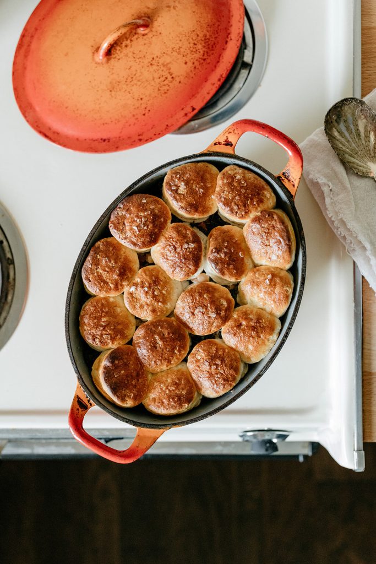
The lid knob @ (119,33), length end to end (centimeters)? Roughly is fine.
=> approximately 7 centimeters
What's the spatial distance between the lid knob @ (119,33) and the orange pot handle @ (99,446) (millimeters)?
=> approximately 433 millimeters
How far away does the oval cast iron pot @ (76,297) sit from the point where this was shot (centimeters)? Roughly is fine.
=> approximately 76 centimeters
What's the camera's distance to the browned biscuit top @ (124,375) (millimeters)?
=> approximately 740 millimeters
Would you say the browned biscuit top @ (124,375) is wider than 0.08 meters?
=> no
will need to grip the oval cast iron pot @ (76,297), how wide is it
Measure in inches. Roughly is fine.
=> approximately 9 inches
